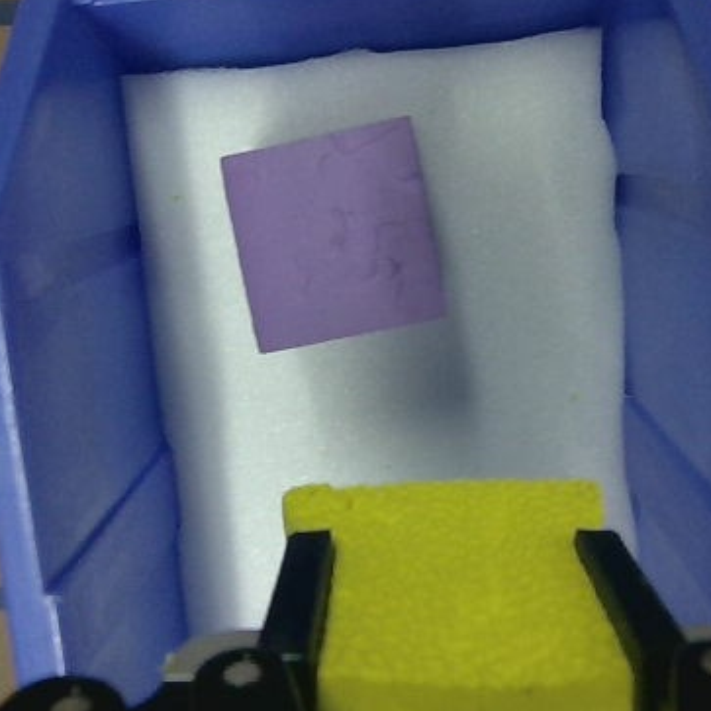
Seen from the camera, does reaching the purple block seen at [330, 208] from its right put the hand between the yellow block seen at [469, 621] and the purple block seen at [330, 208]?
yes
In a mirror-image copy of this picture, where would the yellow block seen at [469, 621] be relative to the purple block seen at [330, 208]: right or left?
left
